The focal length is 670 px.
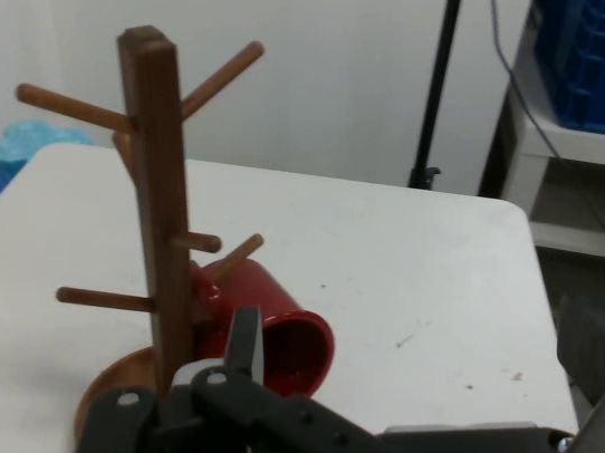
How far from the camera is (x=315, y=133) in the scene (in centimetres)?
123.6

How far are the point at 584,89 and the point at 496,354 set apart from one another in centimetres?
74.4

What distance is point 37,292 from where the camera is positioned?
621mm

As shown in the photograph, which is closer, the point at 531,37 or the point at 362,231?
the point at 362,231

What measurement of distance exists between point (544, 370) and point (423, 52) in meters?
0.670

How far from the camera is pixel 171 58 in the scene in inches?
13.43

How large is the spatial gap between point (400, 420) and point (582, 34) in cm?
89.5

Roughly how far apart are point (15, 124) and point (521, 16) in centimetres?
78.1

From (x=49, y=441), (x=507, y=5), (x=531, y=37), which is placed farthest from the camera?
(x=531, y=37)

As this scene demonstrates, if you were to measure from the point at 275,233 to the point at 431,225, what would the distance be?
180 mm

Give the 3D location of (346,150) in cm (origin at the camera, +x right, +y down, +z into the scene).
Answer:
(8.2, -14.2, 125.3)

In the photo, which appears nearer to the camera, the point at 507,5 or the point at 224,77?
the point at 224,77

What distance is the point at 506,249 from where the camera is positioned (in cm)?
74.5

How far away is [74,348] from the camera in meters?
0.571

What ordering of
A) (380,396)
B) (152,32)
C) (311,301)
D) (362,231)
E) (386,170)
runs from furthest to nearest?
(386,170) → (362,231) → (311,301) → (380,396) → (152,32)

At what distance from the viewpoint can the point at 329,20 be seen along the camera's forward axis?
110.7 cm

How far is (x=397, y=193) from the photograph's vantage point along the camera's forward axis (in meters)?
0.811

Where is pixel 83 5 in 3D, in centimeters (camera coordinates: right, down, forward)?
(-35.9, -36.3, 112.0)

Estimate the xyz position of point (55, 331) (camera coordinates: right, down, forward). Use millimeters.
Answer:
(-214, 92, 584)

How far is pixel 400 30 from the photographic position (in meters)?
1.110

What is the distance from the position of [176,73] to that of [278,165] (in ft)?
3.072

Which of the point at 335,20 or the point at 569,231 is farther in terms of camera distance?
the point at 569,231

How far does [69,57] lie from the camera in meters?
1.179
